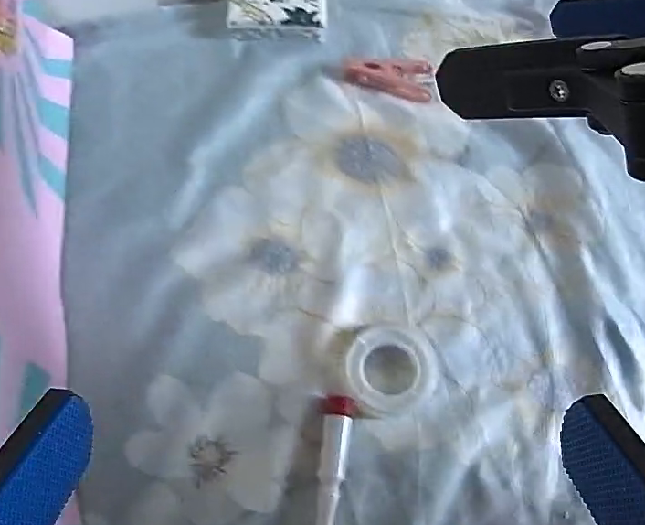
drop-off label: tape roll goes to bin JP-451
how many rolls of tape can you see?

just one

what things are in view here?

there's a pinkish clip, a roll of tape, a white tube-like item with a red end, a patterned box, a flowery sheet, some pink patterned material and parts of a black and blue gripper.

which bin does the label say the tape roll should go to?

it should go to bin JP-451.

whats closer to the camera the spot at <529, 147> or the floral cloth @ <557, 318>

The floral cloth @ <557, 318>

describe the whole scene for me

a few small items are spread out on a shiny pale grey-blue sheet printed with big white flowers. a pinkish clip and a patterned box are toward the top, while a tape roll and a slim white item with a red end sit lower down. pink patterned material runs along the left side, and black and blue gripper parts poke in from the edges.

